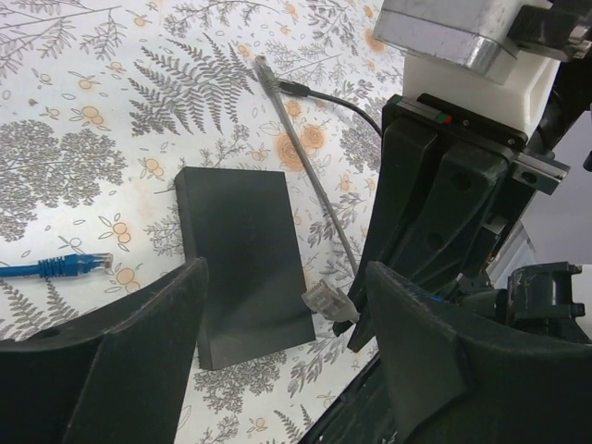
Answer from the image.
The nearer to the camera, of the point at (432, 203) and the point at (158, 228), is the point at (432, 203).
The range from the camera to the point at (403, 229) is 180 mm.
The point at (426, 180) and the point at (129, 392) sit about 144 mm from each other.
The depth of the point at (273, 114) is 391 mm.
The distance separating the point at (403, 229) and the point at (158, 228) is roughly 196 mm.
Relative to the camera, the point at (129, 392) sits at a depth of 77 mm.
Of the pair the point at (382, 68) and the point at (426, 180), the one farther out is the point at (382, 68).
